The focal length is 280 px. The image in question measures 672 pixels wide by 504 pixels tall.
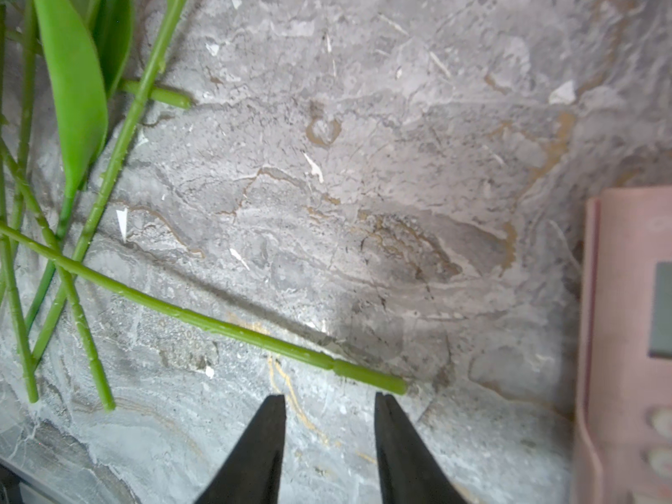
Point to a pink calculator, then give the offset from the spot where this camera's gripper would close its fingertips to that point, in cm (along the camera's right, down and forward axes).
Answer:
(665, 349), offset (8.3, -2.7, -2.4)

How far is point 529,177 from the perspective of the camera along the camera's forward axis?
0.089 m

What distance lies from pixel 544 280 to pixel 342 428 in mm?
100

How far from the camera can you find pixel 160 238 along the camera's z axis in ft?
0.507

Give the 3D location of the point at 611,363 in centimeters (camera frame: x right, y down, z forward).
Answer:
(7.4, 2.8, 7.7)

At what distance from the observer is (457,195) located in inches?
3.83

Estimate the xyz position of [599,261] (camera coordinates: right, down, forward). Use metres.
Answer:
(0.071, 0.002, 0.077)

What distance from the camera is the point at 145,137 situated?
147 millimetres

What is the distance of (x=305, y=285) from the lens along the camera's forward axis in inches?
4.92

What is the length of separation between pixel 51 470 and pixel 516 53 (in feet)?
1.412

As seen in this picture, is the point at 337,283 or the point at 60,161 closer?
the point at 337,283

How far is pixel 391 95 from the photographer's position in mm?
100

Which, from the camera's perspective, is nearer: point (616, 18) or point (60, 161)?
point (616, 18)

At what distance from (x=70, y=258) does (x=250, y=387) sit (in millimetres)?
158

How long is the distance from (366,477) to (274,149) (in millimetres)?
142

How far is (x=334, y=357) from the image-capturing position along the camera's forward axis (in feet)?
0.411

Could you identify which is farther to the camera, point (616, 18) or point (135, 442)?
point (135, 442)

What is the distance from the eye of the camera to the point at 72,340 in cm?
20.6
